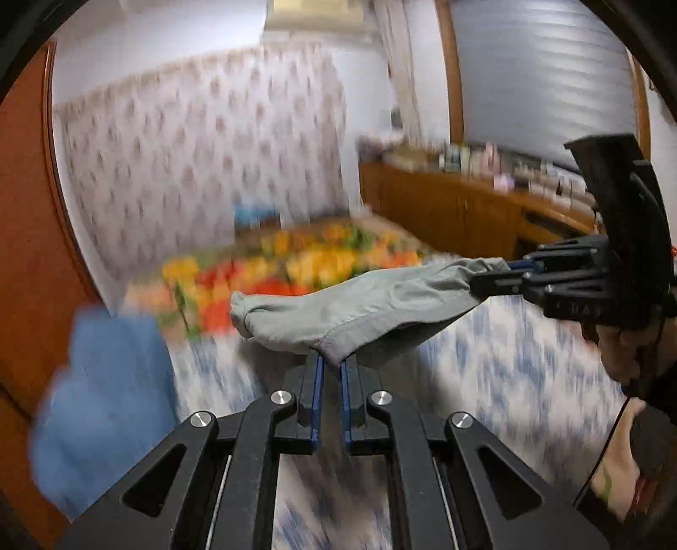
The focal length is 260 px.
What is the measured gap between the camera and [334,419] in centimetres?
24.2

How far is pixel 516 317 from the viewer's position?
340 millimetres

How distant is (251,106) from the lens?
1512 mm

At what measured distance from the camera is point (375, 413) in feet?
0.237

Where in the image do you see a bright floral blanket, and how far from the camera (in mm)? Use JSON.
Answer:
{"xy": [271, 267], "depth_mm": 1083}

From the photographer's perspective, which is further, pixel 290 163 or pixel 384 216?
pixel 384 216

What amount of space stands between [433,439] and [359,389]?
0.102 ft

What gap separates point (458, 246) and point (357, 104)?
1.442m

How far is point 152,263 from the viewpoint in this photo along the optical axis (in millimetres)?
1673

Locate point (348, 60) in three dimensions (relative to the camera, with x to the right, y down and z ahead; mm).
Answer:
(141, -1855, 1580)

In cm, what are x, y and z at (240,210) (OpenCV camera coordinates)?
(-68.7, -55.5, 183.2)

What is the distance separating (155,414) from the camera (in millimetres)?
171

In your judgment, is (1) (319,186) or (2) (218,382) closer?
(2) (218,382)

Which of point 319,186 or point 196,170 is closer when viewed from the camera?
point 196,170

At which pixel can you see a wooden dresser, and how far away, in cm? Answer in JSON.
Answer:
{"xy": [466, 203], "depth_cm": 131.4}

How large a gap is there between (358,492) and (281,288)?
81.1 centimetres

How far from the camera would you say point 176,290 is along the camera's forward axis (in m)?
0.958

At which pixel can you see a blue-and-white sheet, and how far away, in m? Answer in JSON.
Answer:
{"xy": [508, 360], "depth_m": 0.276}

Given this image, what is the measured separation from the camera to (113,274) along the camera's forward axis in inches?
60.18

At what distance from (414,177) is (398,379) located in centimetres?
164.0
